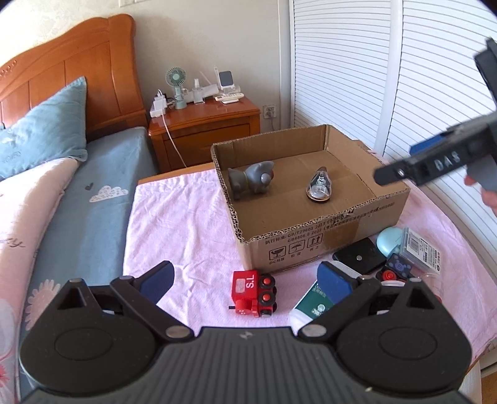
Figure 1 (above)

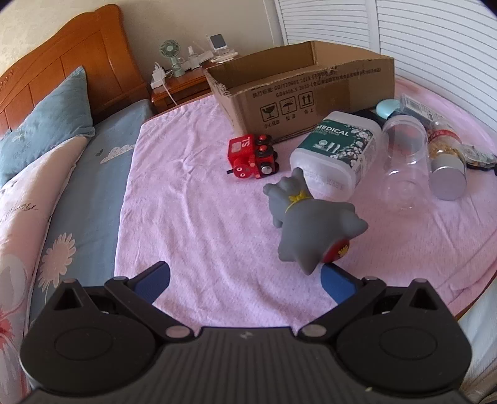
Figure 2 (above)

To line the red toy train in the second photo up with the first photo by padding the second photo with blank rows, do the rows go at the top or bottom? Top.
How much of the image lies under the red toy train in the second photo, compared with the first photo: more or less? More.
